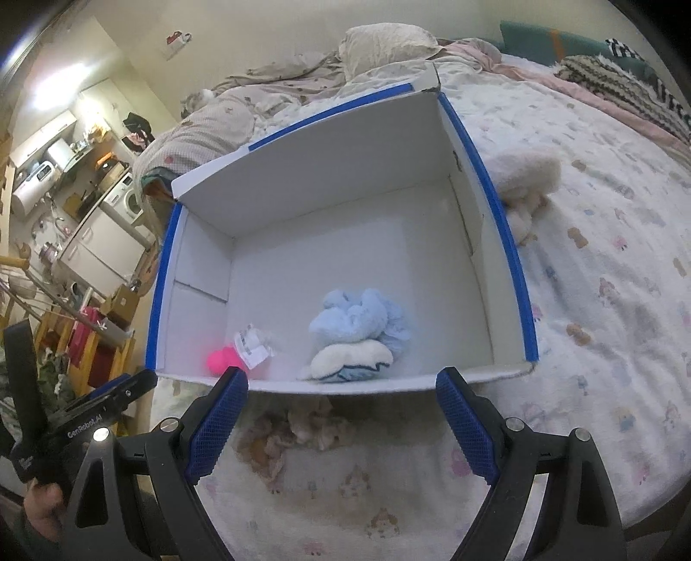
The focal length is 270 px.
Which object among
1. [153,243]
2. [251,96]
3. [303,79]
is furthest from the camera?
[153,243]

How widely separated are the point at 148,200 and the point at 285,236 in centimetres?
54.5

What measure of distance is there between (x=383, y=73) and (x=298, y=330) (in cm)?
95.7

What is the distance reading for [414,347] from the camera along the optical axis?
240 mm

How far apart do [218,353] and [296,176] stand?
0.23 metres

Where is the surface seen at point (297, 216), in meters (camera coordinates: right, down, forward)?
(-0.063, -0.113, 0.348)

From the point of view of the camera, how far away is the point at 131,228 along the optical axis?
2035 millimetres

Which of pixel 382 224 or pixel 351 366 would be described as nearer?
pixel 351 366

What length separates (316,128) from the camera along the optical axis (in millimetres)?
215

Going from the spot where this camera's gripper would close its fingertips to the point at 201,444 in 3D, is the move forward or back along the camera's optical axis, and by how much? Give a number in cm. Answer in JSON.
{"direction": "back", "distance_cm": 6.3}

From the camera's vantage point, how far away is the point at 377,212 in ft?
0.98

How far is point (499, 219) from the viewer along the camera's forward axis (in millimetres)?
127

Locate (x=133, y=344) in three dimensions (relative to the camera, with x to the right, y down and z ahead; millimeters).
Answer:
(-1221, 261, 1175)

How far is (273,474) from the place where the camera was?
0.724 ft

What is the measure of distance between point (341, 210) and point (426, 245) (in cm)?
11.8

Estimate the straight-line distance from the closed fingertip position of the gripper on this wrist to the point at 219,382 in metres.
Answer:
0.06

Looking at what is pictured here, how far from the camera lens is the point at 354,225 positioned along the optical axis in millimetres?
306

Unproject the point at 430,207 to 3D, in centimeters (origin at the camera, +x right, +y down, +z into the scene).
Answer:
(9.6, -10.2, 27.2)

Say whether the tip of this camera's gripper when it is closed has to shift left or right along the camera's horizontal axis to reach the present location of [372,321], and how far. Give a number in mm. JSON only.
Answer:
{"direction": "right", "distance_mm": 21}

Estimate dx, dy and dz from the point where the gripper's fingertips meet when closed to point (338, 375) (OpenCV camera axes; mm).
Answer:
(-5, 21, 65)

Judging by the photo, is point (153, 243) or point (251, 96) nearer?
point (251, 96)

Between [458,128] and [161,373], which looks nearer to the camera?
[458,128]

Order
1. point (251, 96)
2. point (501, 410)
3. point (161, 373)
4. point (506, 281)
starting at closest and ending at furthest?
point (506, 281) < point (501, 410) < point (161, 373) < point (251, 96)

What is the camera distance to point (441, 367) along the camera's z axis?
8.84 inches

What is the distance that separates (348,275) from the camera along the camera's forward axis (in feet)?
0.95

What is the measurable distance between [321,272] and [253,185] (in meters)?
0.14

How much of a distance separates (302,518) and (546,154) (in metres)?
0.44
